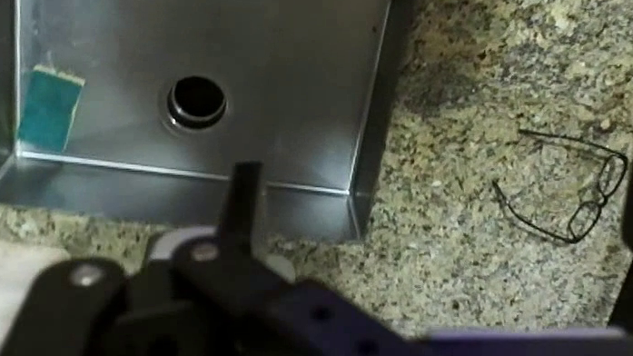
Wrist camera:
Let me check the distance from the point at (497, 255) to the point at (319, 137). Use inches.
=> 12.7 in or so.
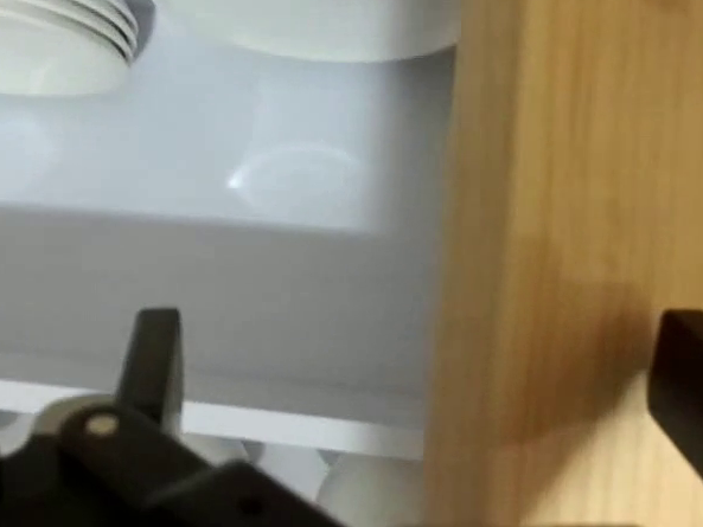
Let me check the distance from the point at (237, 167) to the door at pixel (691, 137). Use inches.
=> 22.0 in or so.
